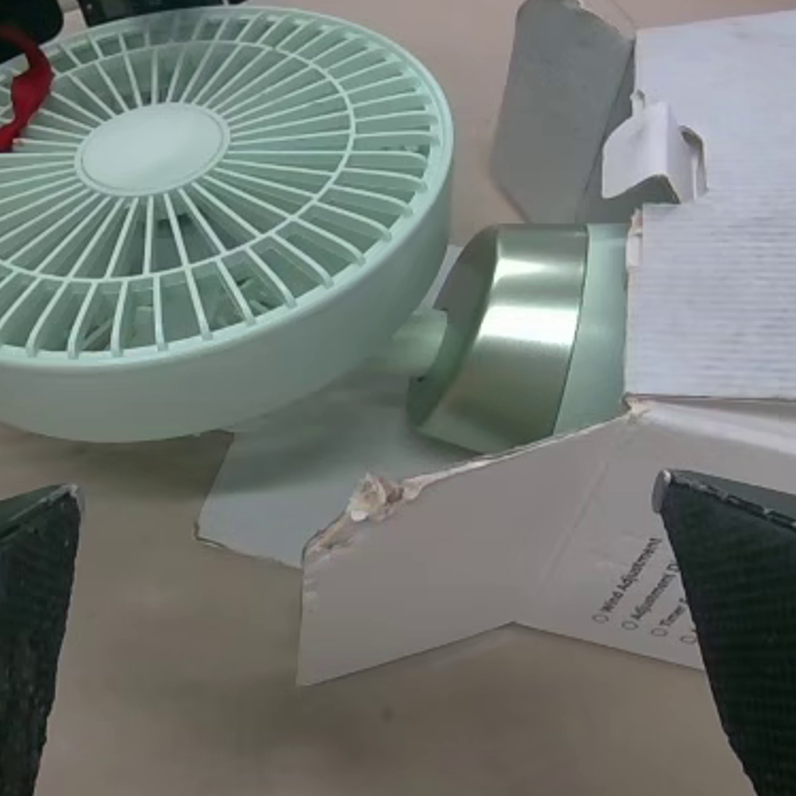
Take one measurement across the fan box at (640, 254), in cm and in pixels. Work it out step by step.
Physical size ≈ 16.7 cm
Opposite edges: (640, 32), (640, 654)
Size in pixels = 654 - 32 = 622 px
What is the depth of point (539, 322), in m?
0.192
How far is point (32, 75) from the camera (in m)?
0.233
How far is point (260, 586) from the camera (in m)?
0.216
